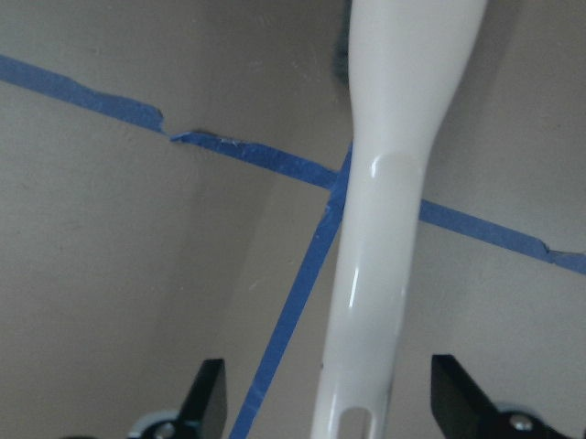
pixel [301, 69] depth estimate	17.2cm
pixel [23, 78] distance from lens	16.9cm
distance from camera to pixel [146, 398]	23.4cm
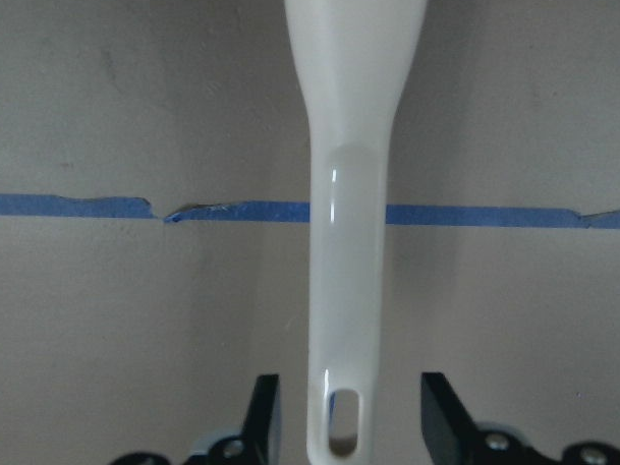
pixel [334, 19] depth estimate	11.9cm
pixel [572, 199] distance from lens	20.7cm
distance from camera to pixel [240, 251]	21.4cm
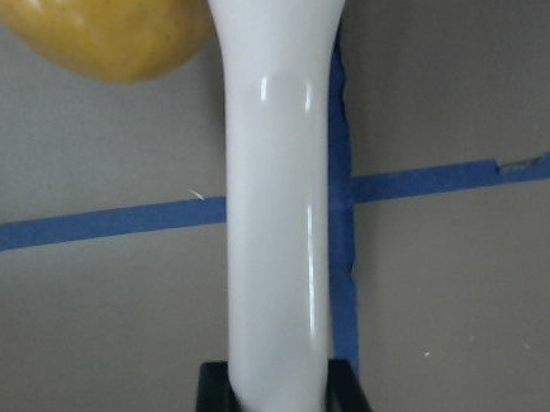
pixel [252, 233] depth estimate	13.6cm
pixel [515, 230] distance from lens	21.6cm
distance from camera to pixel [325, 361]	14.4cm
